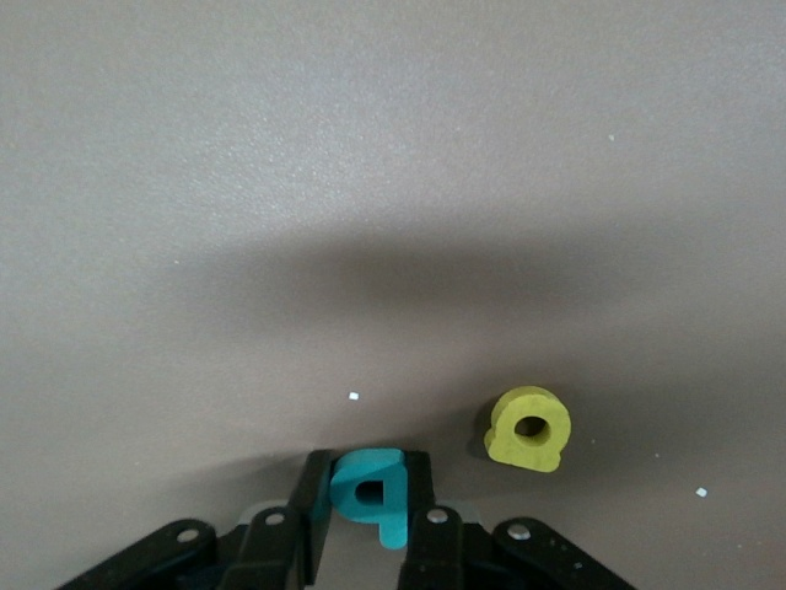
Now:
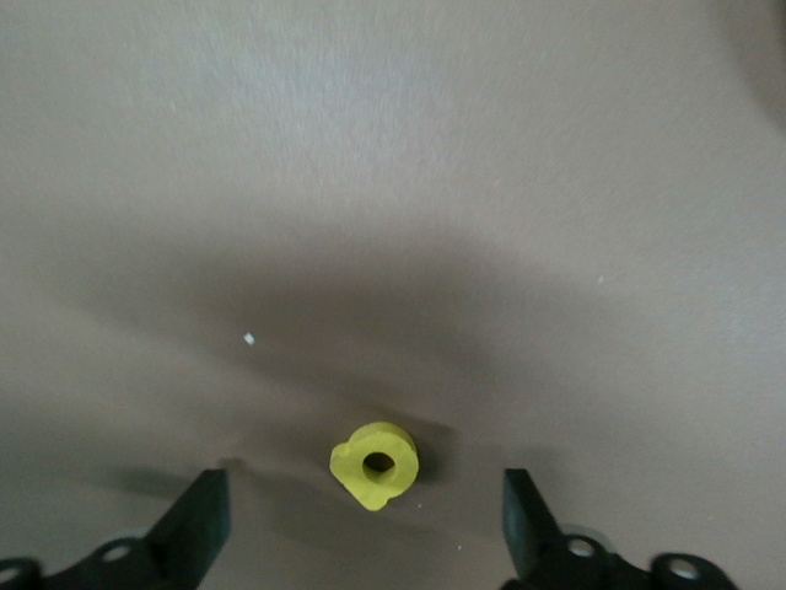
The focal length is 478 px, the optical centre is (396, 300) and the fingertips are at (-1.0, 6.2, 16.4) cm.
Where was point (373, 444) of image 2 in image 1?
[514, 413]
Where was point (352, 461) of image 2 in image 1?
[505, 439]
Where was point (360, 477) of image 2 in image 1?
[521, 449]
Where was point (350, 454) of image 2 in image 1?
[500, 434]
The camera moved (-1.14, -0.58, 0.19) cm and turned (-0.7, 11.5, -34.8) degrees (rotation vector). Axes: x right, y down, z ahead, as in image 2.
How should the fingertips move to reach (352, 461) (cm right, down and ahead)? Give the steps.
In image 1: (505, 439)
Lens distortion: small
Corrected for the turn = (505, 439) rotated by (0.7, -11.5, 34.8) degrees = (317, 441)
Disparity in x = 317 - 352 = -35 px
Pixels from centre = 317 - 396 = -79 px
Depth = (focal length * move right - pixels from centre * move ahead) / disparity = (478 * (-1.14) - (-79) * 0.19) / (-35) = (-544.92 - (-15.01)) / (-35) = -529.91 / (-35) = 15.1 cm
Right of the camera = (x - centre x) * depth / focal length = (352 - 396) * 15.1 / 478 = -1.4 cm
Down from the camera = (y - centre y) * depth / focal length = (461 - 300) * 15.1 / 478 = 5.1 cm
Offset = (right, down, depth) - fingertips = (-1.4, 5.1, 15.1) - (-1.0, 6.2, 16.4) = (-0.4, -1.1, -1.3) cm
Would closing now pinch that exact spot? maybe
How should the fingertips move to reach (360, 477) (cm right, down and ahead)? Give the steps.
In image 1: (521, 449)
Lens distortion: small
Corrected for the turn = (521, 449) rotated by (0.7, -11.5, 34.8) degrees = (325, 457)
Disparity in x = 325 - 360 = -35 px
Pixels from centre = 325 - 396 = -71 px
Depth = (focal length * move right - pixels from centre * move ahead) / disparity = (478 * (-1.14) - (-71) * 0.19) / (-35) = (-544.92 - (-13.49)) / (-35) = -531.43 / (-35) = 15.2 cm
Right of the camera = (x - centre x) * depth / focal length = (360 - 396) * 15.2 / 478 = -1.1 cm
Down from the camera = (y - centre y) * depth / focal length = (477 - 300) * 15.2 / 478 = 5.6 cm
Offset = (right, down, depth) - fingertips = (-1.1, 5.6, 15.2) - (-1.0, 6.2, 16.4) = (-0.1, -0.6, -1.2) cm
Would closing now pinch that exact spot? yes
